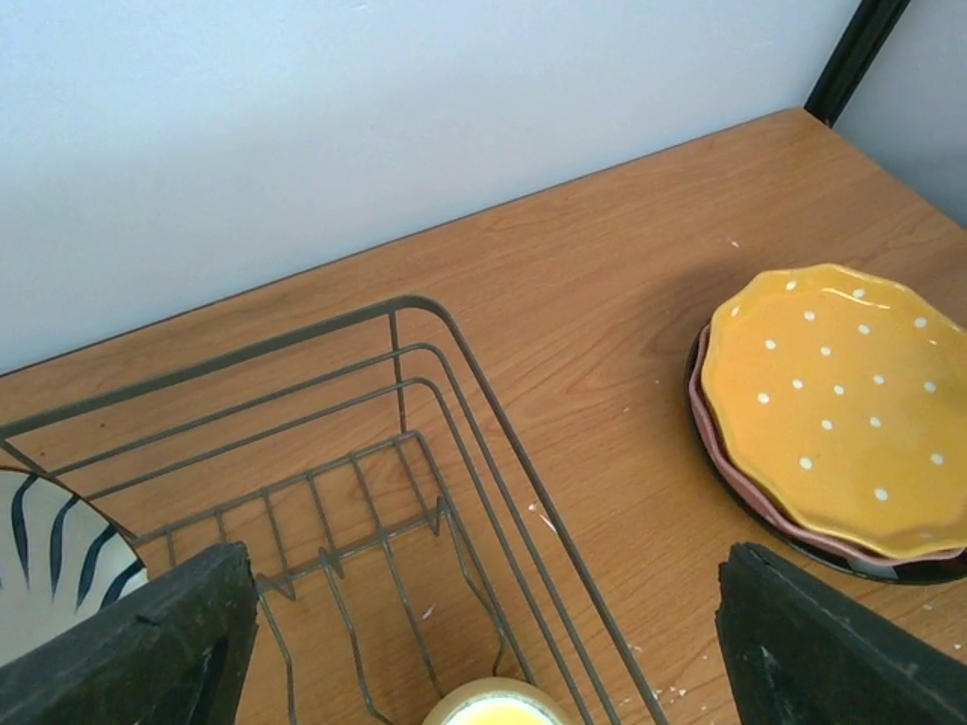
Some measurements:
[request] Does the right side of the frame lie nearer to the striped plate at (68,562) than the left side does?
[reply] No.
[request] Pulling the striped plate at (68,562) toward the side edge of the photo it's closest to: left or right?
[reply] Left.
